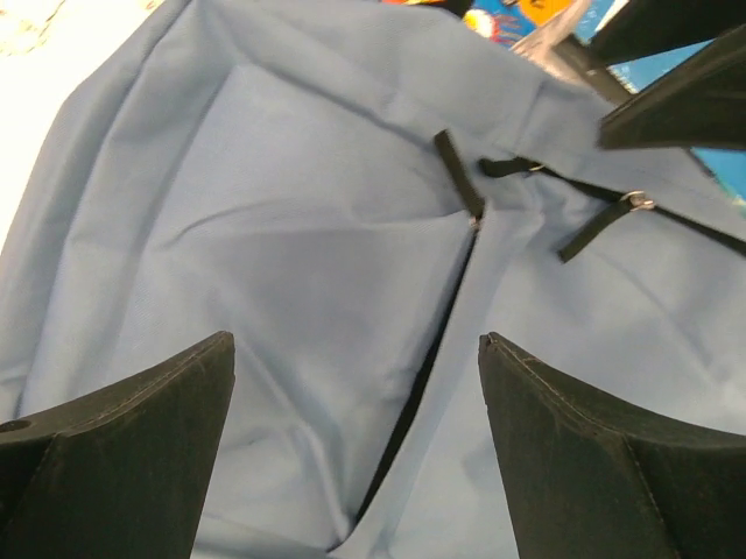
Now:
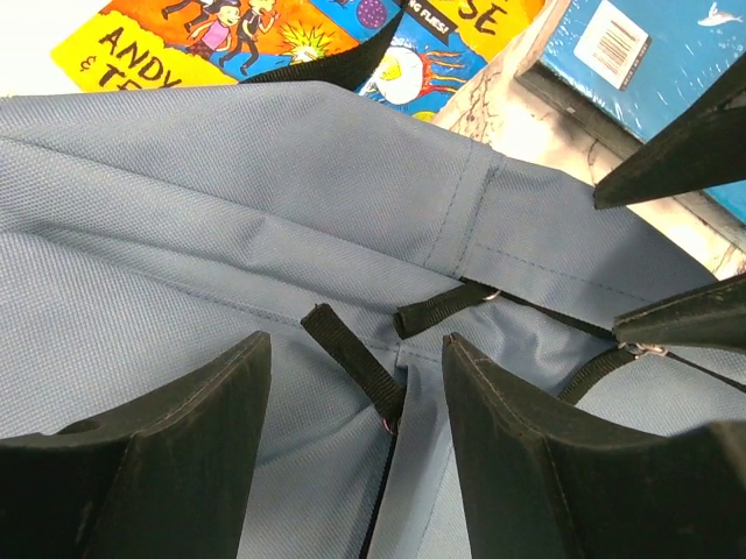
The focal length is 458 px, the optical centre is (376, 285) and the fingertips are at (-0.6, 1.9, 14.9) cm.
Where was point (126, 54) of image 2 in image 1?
out of view
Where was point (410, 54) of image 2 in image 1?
[486, 14]
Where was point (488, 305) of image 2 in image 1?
[533, 177]
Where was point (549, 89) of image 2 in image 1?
[578, 54]
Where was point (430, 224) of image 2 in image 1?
[499, 116]
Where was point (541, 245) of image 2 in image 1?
[572, 138]
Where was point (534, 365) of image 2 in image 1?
[562, 217]
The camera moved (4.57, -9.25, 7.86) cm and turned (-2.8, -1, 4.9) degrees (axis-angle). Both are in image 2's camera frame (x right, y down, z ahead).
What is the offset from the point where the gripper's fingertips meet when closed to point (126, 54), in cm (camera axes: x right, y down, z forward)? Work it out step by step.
In image 1: out of view, so can't triangulate
Estimated depth ≈ 19.3 cm
Right of the camera ≈ -10.7 cm
Down from the camera ≈ -9.9 cm
Offset = (right, down, depth) - fingertips = (-10.7, -9.9, 19.3) - (-0.6, 1.9, 14.9) = (-10.1, -11.8, 4.4) cm
Would the fingertips close on that exact spot? no
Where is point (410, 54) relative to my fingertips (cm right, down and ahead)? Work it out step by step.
In image 1: (486, 14)
Lens distortion: small
Without the rotation = (486, 14) rotated by (2.8, 1, -4.9) degrees = (473, -27)
Parallax in y = -27 - 54 = -81 px
Pixels from centre = -27 - 285 = -312 px
Depth = (focal length * move down - pixels from centre * move ahead) / parallax = (458 * (-9.25) - (-312) * 7.86) / (-81) = (-4236.5 - (-2452.32)) / (-81) = -1784.18 / (-81) = 22.0 cm
Right of the camera ≈ 1.7 cm
Down from the camera ≈ -11.2 cm
Offset = (right, down, depth) - fingertips = (1.7, -11.2, 22.0) - (-0.6, 1.9, 14.9) = (2.3, -13.1, 7.1) cm
Would the fingertips close on that exact spot? no
